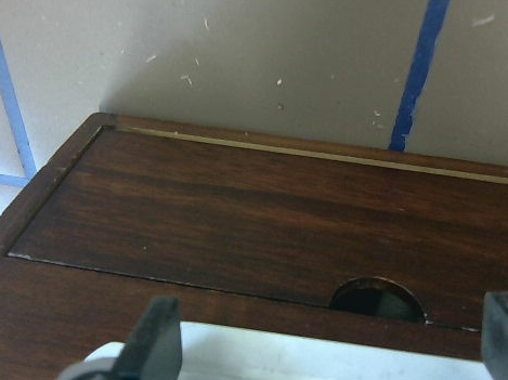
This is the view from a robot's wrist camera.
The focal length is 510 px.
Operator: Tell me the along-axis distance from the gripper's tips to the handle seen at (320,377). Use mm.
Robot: 12 mm.
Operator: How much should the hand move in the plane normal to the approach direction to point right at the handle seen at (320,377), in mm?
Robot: 3 mm left, 36 mm down.
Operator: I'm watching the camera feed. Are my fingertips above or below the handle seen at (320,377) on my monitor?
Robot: Above.
